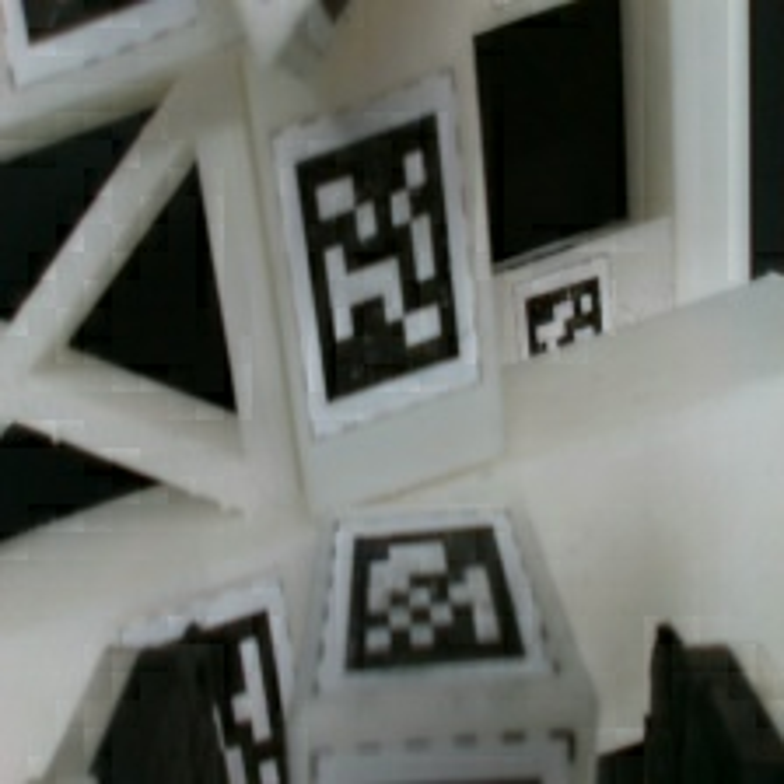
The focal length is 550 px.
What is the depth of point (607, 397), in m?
0.090
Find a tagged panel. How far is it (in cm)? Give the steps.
Location: (376, 253)
Opposite edges: (282, 304), (480, 277)
Span in pixels = √((480 − 282)² + (304 − 277)²) = 200 px
Physical span ≈ 2.8 cm
Depth = focal length × physical span / span in pixels = 550 × 2.8 / 200 = 7.7 cm
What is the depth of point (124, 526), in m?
0.102
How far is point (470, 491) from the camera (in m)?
0.083
